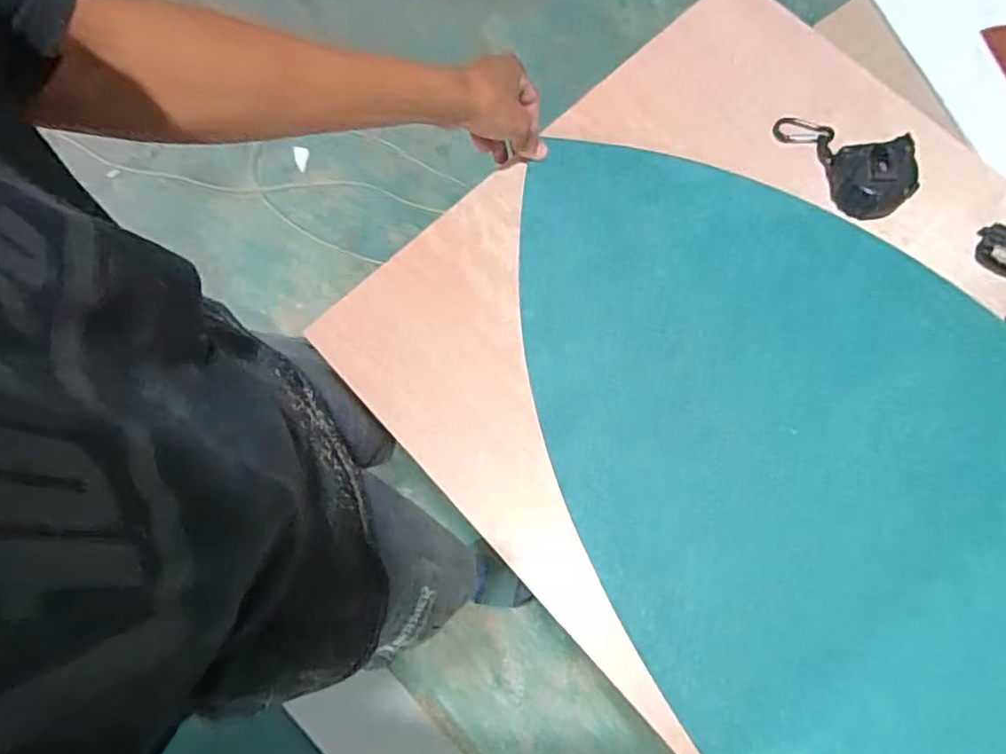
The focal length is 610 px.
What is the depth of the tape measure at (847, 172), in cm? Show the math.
Edges: (774, 139), (917, 159)
Physical size ≈ 13.7 cm
Size in pixels = √((917 - 774)² + (159 - 139)²) = 144 px
Distance from the camera = focal length × physical size / size in pixels = 610 × 13.7 / 144 = 58.0 cm
